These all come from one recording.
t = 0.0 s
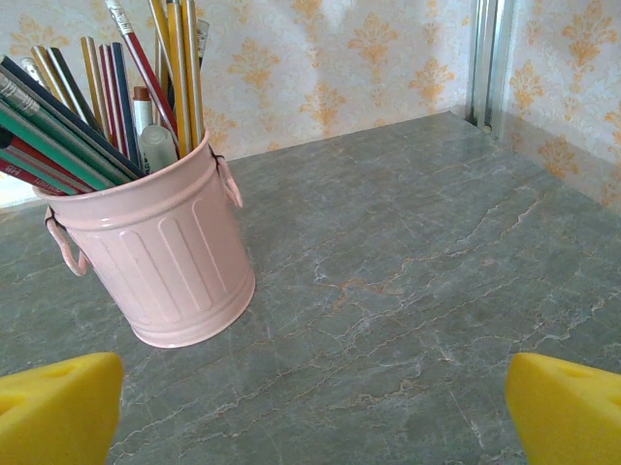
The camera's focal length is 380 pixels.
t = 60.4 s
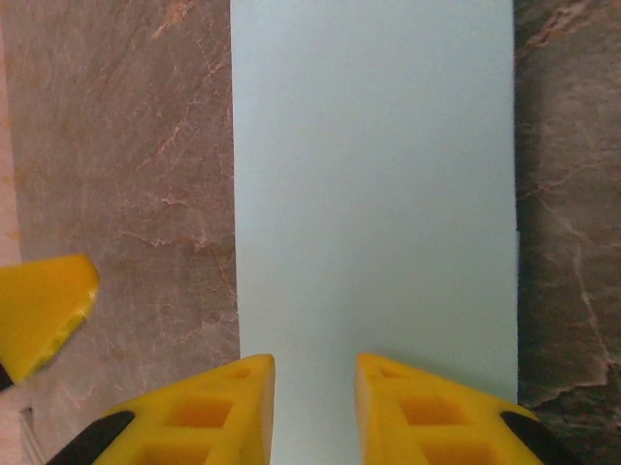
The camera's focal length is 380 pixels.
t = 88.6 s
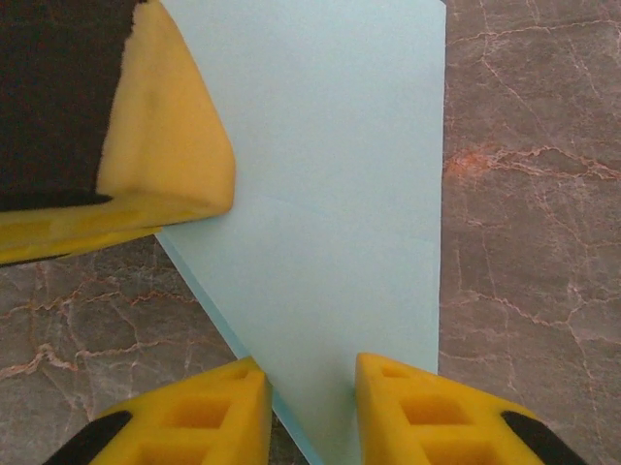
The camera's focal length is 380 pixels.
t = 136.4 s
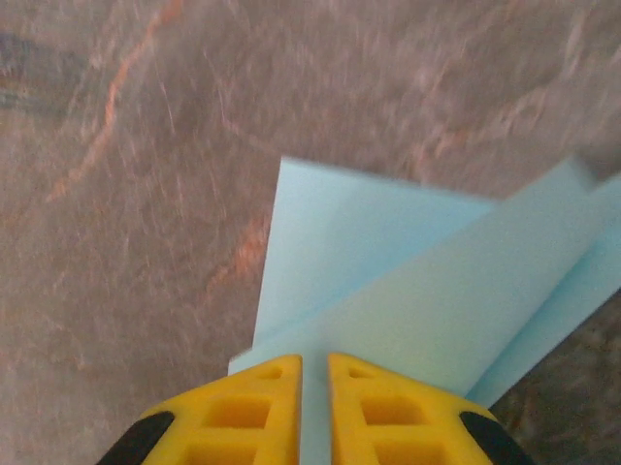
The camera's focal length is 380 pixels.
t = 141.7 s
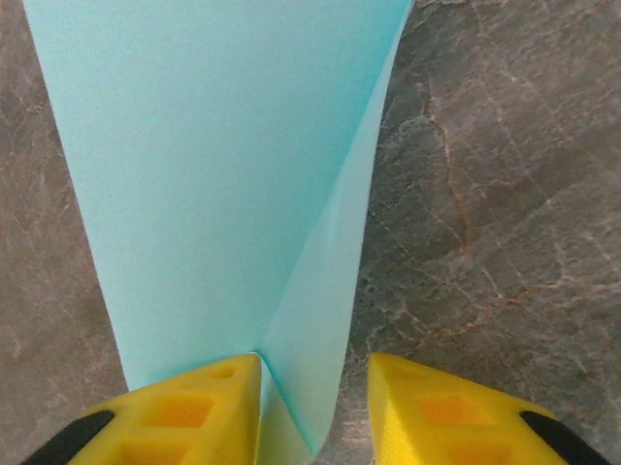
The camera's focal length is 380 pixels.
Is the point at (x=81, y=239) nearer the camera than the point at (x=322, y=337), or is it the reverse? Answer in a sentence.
The point at (x=322, y=337) is nearer the lens.
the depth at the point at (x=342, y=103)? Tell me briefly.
Close to 9.8 centimetres.
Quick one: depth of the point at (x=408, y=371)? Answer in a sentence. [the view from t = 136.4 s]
It's roughly 7.9 centimetres from the lens.
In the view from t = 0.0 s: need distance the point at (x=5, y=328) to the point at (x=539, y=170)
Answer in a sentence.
The distance is about 46.1 centimetres.
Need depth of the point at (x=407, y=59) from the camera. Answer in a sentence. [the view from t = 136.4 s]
It's about 8.7 centimetres away.
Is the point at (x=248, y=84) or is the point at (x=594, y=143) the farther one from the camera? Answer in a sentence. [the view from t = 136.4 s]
The point at (x=248, y=84) is more distant.
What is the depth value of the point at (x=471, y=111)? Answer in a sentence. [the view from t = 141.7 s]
I'd say 8.6 centimetres.
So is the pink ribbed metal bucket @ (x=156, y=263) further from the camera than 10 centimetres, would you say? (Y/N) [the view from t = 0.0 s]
Y
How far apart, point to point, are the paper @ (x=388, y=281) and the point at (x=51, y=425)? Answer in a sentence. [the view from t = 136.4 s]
My estimate is 27.5 centimetres.
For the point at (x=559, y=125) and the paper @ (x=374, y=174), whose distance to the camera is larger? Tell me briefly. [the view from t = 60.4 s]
Farther: the paper @ (x=374, y=174)
